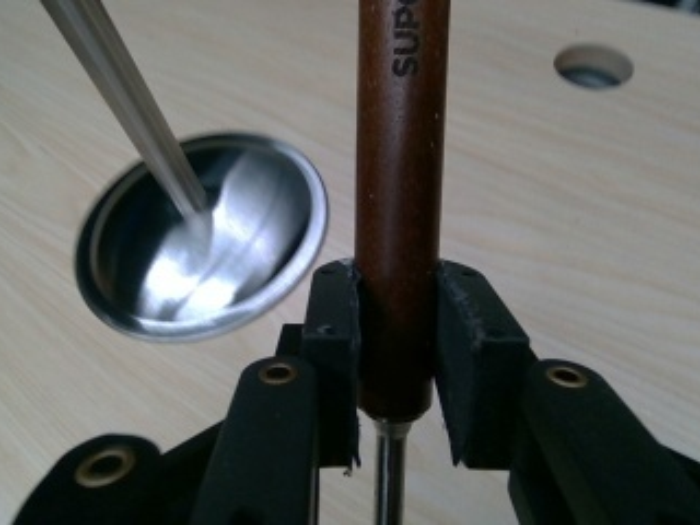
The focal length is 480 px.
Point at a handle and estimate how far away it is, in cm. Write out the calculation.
Position in the image: (401, 165)
Endpoints: (357, 209), (441, 211)
Size in pixels = sqrt((441 - 357)**2 + (211 - 209)**2) = 84 px
Physical size ~ 1.6 cm
Depth = focal length * physical size / size in pixels = 480 * 1.6 / 84 = 9.1 cm
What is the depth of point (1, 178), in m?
0.315
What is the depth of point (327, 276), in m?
0.096
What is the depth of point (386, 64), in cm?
8.3
